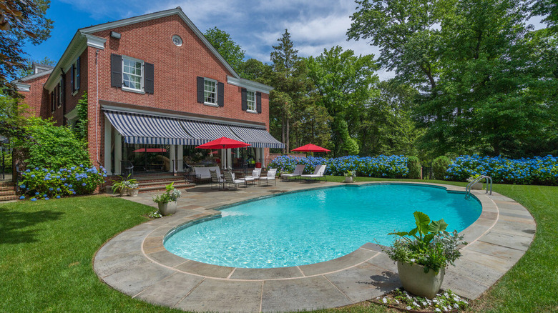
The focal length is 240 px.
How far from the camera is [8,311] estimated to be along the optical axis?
2.75 meters

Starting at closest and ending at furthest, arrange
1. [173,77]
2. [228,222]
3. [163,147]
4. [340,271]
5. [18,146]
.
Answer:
[340,271] → [228,222] → [18,146] → [173,77] → [163,147]

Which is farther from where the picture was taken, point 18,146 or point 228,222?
point 18,146

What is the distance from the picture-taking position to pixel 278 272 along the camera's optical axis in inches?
150

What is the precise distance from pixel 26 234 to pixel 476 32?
95.6ft

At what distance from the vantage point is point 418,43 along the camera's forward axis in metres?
21.5

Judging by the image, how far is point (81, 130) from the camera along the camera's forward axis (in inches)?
488

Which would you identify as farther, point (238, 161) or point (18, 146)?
point (238, 161)

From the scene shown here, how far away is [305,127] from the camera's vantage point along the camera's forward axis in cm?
3338

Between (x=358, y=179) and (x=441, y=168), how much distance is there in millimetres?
6550

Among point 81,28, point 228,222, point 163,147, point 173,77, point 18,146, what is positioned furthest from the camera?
point 163,147

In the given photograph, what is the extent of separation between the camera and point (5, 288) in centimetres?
324

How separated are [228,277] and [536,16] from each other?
26339 mm

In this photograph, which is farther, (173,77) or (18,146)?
(173,77)

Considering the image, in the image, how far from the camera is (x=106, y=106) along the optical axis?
41.9 feet

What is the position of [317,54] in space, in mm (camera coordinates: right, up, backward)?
(5790, 15422, -36094)

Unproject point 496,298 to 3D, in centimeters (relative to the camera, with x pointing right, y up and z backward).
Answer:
(268, -175, -294)

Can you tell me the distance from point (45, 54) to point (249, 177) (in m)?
43.4

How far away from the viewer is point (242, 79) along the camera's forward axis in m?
19.7

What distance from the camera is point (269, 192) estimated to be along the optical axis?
41.1 ft

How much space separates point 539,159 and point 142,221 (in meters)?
21.1

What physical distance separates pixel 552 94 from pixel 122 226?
2681cm

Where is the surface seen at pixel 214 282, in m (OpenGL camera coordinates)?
(-0.93, -1.82, -3.45)
